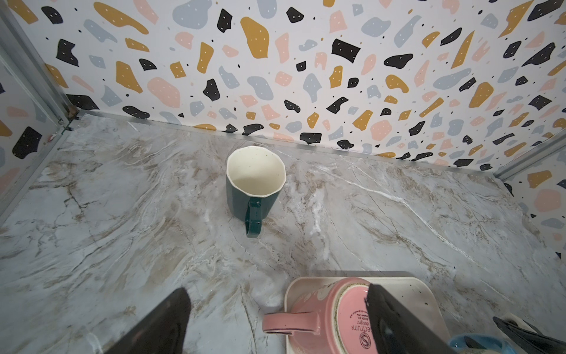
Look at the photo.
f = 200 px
> Ignoring left and right, is the teal handle up or down from the pink mug in the picture?
A: up
B: down
A
> Name the horizontal side of the gripper, as seen in the picture, where the pink mug is.
A: right
B: left
A
> is the teal handle sitting to the right of the fingers?
A: No
B: Yes
A
> Would the gripper's fingertips pass the teal handle on a forward move of 10 cm?
A: No
B: Yes
A
